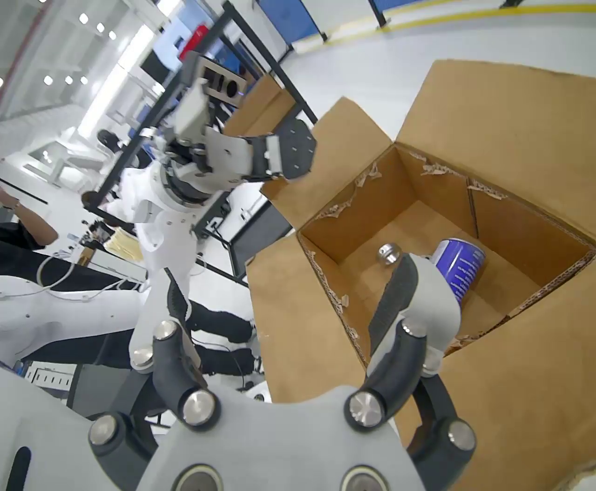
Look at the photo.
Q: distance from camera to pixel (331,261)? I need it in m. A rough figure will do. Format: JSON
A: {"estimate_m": 0.50}
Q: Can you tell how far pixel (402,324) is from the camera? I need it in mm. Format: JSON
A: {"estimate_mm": 75}
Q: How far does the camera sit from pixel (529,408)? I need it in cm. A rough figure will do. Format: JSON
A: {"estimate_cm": 14}
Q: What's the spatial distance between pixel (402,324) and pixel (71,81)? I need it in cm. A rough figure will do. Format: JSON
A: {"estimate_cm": 604}
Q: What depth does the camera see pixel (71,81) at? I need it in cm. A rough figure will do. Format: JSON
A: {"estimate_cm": 357}
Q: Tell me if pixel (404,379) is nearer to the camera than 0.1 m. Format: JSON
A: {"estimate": true}
